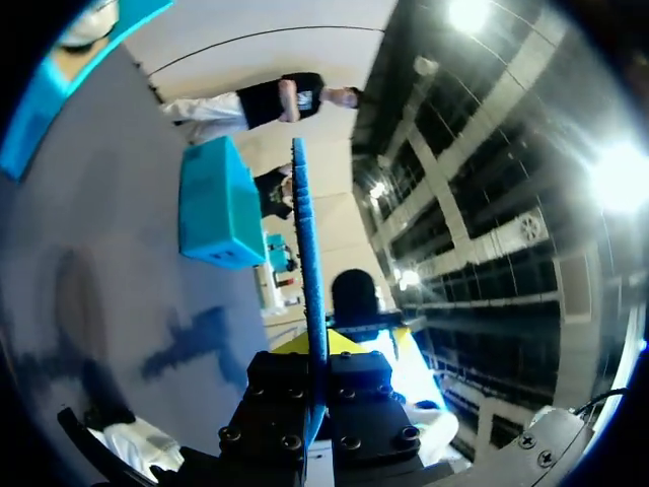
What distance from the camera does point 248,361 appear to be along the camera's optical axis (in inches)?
26.23

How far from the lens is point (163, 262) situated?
1.119 feet

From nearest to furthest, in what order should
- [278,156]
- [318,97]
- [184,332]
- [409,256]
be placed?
[184,332] < [318,97] < [278,156] < [409,256]

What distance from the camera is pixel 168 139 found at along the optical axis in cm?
37.7

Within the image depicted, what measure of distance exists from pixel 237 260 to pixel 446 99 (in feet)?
14.132

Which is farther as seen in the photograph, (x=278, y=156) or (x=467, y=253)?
(x=467, y=253)

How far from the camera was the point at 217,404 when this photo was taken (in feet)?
1.166

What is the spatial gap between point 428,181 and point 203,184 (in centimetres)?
461.3

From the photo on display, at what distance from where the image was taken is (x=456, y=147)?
3010 millimetres

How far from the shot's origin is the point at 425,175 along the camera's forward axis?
407.7cm

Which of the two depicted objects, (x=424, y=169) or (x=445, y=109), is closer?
(x=445, y=109)

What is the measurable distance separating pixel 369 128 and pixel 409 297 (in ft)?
15.442

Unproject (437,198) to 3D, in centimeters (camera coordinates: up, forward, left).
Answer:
(106.1, 398.4, -242.5)

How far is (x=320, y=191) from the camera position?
9.615 feet

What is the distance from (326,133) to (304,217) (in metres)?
2.522

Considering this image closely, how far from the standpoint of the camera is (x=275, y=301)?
1.847m

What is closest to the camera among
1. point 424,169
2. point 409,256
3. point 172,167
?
point 172,167

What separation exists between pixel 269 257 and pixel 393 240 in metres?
4.674

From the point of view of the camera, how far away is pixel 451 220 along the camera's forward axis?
375.2 cm

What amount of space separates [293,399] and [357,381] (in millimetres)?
24

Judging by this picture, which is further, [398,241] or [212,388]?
[398,241]

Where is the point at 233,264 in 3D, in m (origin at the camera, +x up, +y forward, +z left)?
(-0.052, 0.667, 0.295)

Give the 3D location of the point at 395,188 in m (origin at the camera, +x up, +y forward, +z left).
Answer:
(1.585, 5.252, -1.923)
